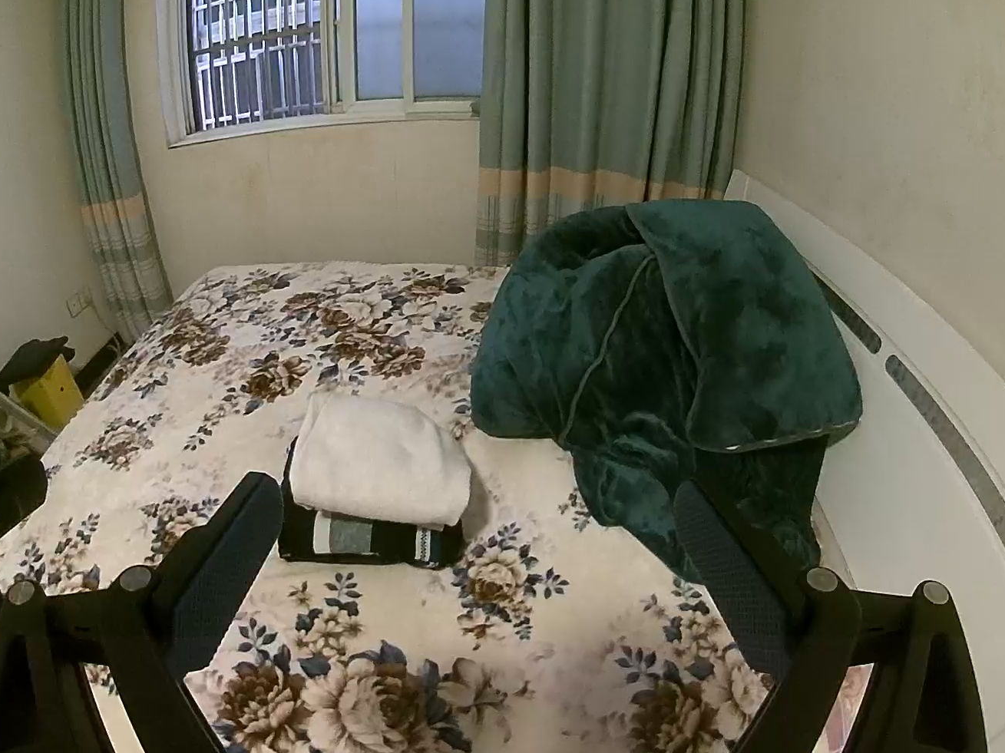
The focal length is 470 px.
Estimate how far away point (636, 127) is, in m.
1.45
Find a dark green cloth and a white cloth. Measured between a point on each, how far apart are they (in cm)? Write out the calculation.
Dark green cloth: pixel (670, 341), depth ≈ 94.9 cm
White cloth: pixel (367, 458), depth ≈ 83.0 cm
Offset in the image plane ≈ 64.9 cm
Depth offset = 94.9 - 83.0 = 11.9 cm
Distance = √(offset in the image plane² + depth offset²) = √(64.9² + 11.9²) = 66.0 cm
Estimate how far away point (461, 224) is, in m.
1.79
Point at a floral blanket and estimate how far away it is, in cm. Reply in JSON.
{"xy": [533, 680], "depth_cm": 62.3}
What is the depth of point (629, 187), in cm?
157.4
